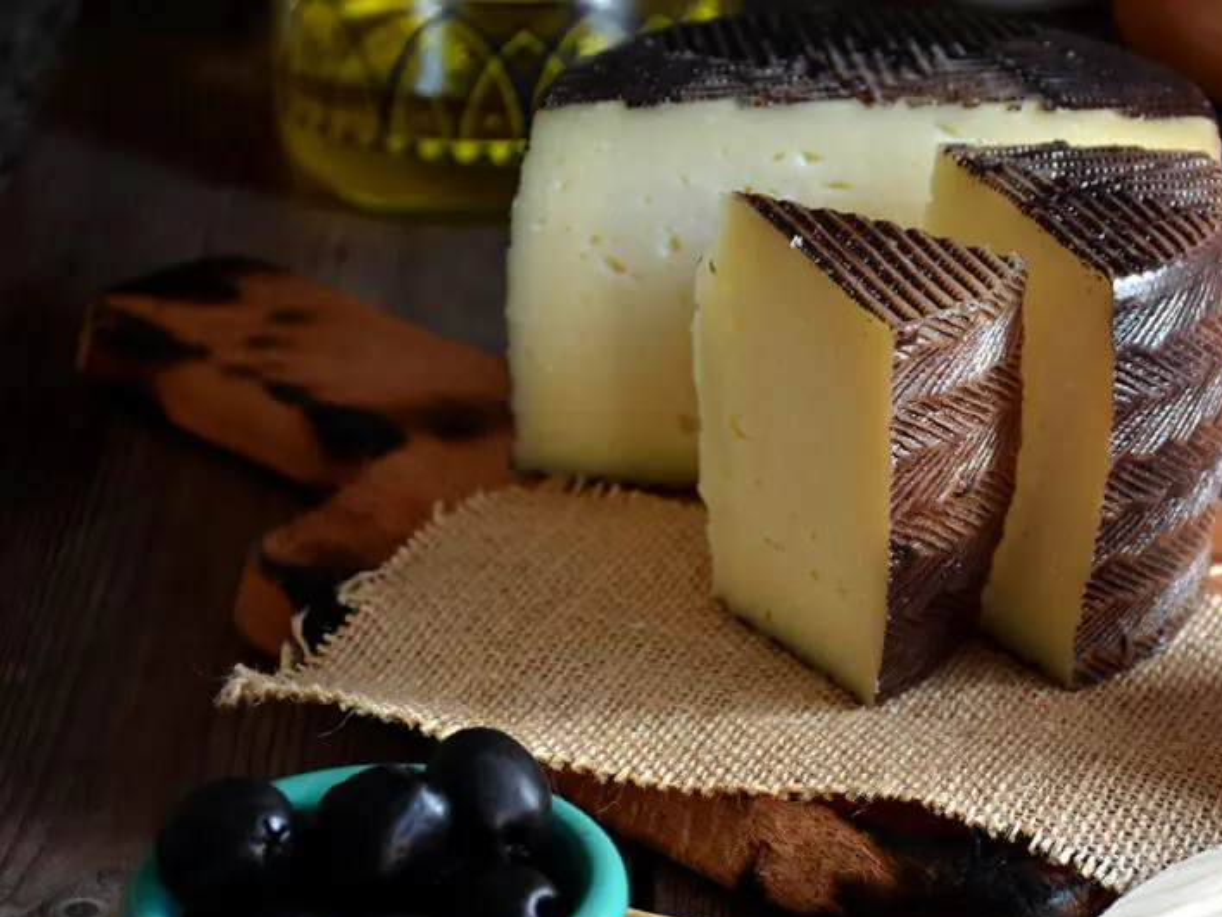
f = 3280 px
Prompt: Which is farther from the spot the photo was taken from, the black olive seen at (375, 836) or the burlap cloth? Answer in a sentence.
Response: The burlap cloth sits farther back.

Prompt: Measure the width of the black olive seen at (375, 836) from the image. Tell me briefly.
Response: 19 millimeters, roughly.

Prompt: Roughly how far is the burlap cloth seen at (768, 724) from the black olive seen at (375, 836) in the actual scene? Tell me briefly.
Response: About 138 millimeters apart.

